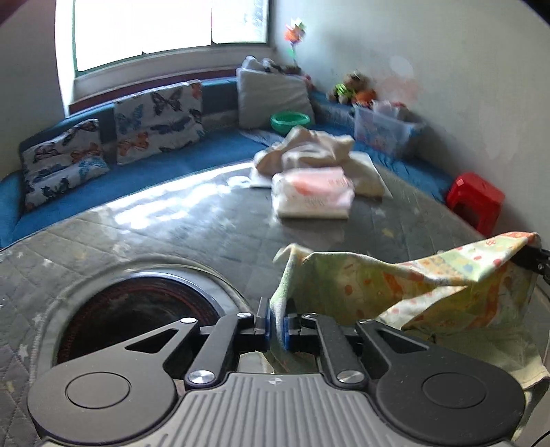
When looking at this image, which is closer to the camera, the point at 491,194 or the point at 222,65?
the point at 491,194

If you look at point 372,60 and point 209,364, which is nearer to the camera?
point 209,364

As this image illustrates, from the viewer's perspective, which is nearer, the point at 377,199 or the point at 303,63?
the point at 377,199

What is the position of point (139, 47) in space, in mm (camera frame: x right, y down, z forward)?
(-1430, -1994, 1786)

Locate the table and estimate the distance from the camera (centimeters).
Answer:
(155, 224), 41.5 centimeters

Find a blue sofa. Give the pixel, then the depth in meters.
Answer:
[155, 162], 1.458 meters

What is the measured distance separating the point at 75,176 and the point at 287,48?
8.144 feet

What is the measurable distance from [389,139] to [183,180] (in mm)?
1458

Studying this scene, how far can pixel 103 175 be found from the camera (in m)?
1.341

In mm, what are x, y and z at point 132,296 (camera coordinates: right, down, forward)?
(-194, 76, 300)

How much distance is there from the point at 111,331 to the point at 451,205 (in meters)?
1.541

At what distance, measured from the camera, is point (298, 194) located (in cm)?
41.8

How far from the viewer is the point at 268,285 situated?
12.91 inches

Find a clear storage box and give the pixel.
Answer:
[385, 129]

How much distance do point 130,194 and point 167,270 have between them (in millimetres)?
1084

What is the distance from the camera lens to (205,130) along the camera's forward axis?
1.796 meters

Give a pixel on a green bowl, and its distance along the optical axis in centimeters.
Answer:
(289,120), 181.1 centimeters

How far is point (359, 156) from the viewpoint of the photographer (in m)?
0.648

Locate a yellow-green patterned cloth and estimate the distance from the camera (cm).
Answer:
(430, 289), 16.6 cm

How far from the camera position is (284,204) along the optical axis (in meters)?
0.421

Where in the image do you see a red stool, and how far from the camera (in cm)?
(476, 201), 106.3 cm

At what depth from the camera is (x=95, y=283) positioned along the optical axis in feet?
1.010

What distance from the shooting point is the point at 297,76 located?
216.7 cm
